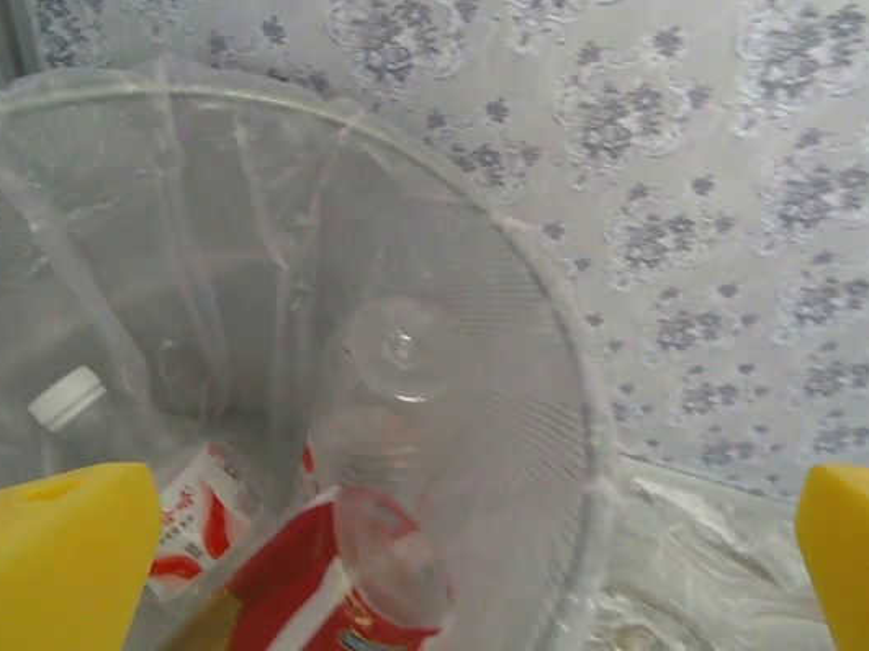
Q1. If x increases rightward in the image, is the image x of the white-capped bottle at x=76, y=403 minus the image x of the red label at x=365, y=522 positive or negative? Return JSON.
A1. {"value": "negative"}

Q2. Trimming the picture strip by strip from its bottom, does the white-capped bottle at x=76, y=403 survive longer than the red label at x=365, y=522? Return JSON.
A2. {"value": "yes"}

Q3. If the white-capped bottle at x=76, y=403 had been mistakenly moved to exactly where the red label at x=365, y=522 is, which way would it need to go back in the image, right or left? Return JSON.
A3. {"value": "left"}

